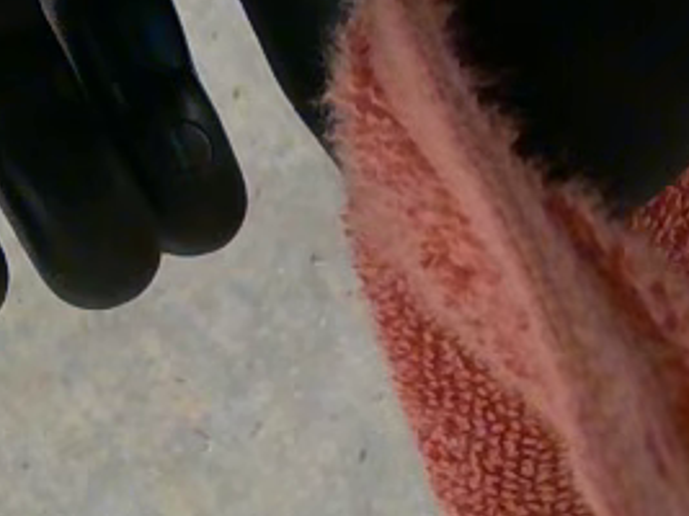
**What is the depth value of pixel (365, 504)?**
about 23.6 inches

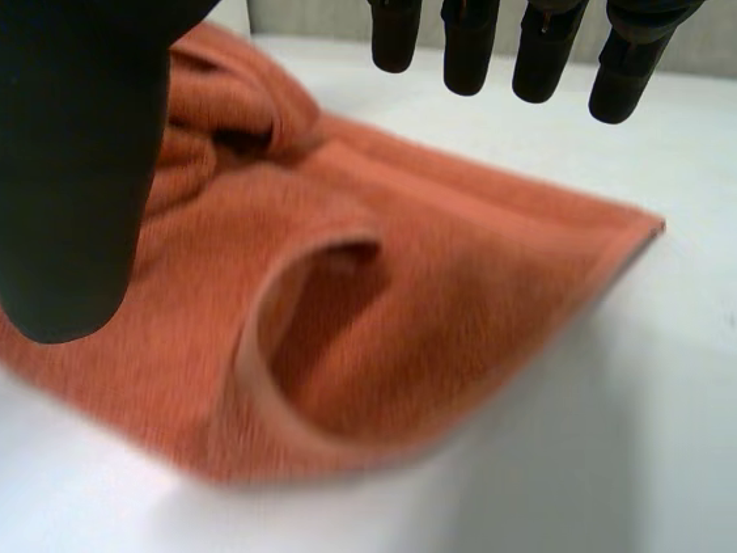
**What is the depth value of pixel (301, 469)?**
about 6.5 inches

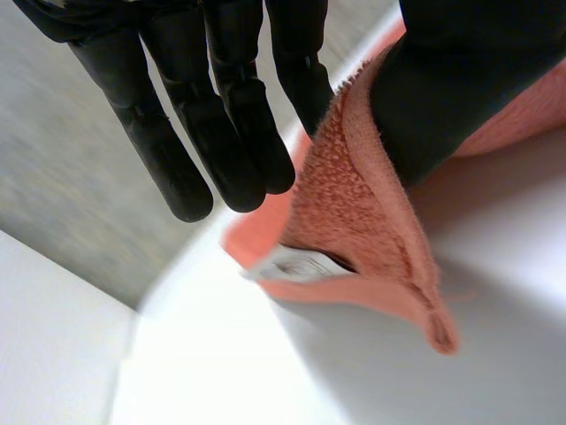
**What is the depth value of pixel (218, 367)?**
about 11.8 inches

